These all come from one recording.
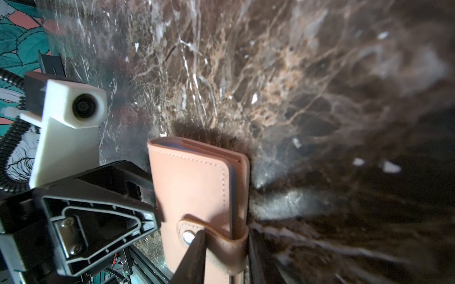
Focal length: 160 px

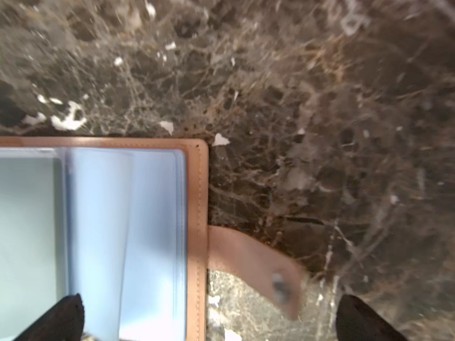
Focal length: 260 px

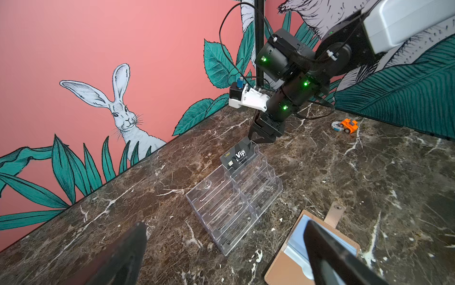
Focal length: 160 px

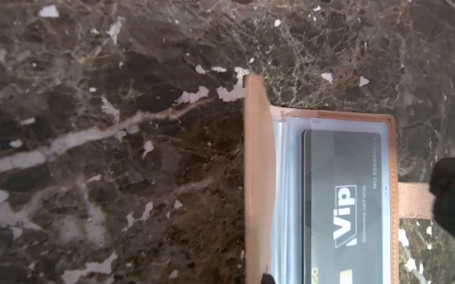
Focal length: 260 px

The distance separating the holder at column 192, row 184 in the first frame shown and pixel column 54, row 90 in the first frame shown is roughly 0.12 meters.
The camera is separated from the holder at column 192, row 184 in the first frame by 0.09 meters.
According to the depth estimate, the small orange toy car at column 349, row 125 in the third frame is 0.51 meters from the camera.
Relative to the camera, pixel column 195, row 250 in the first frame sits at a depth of 0.08 meters.
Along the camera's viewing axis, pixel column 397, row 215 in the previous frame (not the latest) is 0.34 meters out.
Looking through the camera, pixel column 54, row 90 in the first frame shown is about 0.12 meters away.
